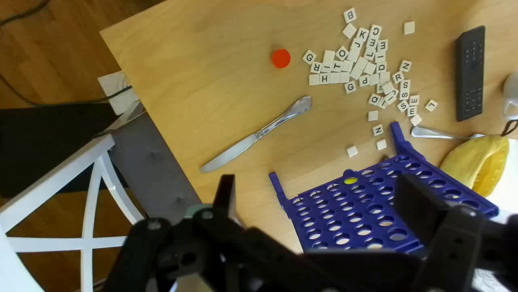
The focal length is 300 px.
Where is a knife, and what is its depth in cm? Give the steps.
Position in the image: (259, 134)
Endpoints: (205, 172), (311, 98)
Span in the image = sqrt((311 - 205)^2 + (172 - 98)^2) = 129 px
True span: about 24.4 cm
Depth = focal length * true span / span in the image = 300 * 24.4 / 129 = 56.7 cm
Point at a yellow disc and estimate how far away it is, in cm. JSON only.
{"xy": [350, 181], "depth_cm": 55.7}
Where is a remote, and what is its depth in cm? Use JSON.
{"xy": [470, 73], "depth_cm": 55.7}
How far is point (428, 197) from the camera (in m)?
0.129
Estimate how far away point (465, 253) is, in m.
0.086
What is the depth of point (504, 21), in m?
0.548
